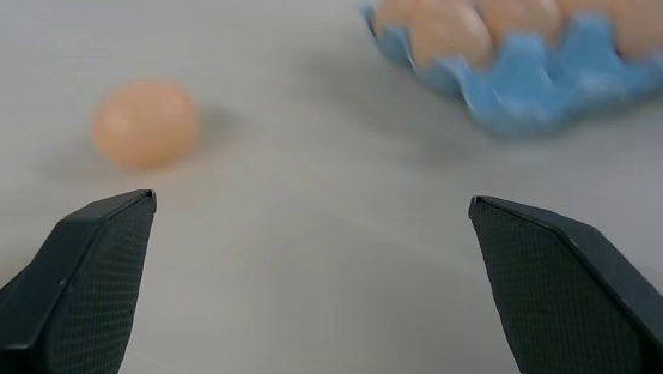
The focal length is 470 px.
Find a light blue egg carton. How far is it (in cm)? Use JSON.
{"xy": [537, 86], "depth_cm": 22.2}
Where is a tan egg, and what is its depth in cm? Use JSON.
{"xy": [446, 30], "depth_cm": 23.7}
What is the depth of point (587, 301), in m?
0.07
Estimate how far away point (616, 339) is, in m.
0.06
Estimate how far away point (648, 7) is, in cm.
24.6
